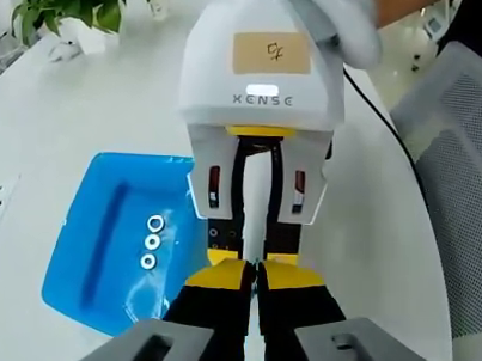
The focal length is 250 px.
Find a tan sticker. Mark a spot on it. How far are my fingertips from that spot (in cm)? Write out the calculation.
Where the fingertips would meet: at (259, 265), depth ≈ 11.6 cm
Tan sticker: at (262, 53), depth ≈ 7.8 cm
Forward = object depth − fingertip depth = 7.8 − 11.6 = -3.8 cm
Right of the fingertips ≈ 0.0 cm
Down from the fingertips ≈ -8.9 cm
Total distance = √(forward² + right² + down²) = √((-3.8)² + 0.0² + (-8.9)²) = 9.7 cm
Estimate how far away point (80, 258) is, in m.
0.18
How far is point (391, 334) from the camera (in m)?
0.15
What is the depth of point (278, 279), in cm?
8.8
